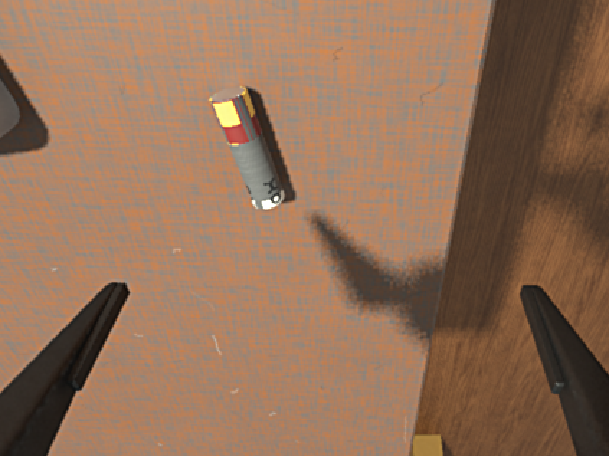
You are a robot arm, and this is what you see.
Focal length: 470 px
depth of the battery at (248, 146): 188 mm
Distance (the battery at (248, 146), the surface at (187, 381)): 198 mm
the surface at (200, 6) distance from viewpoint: 170 mm
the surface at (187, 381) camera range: 324 mm
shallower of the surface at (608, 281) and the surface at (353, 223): the surface at (353, 223)
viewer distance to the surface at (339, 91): 183 mm
